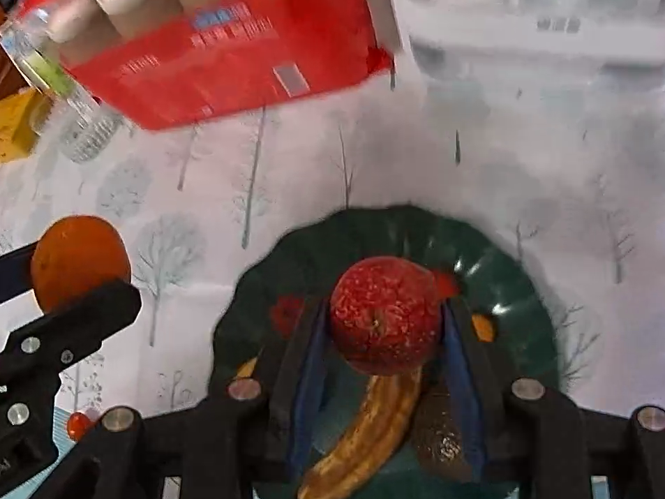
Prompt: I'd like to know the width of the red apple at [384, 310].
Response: Approx. 1.1 inches

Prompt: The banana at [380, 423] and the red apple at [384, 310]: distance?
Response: Approx. 6.5 inches

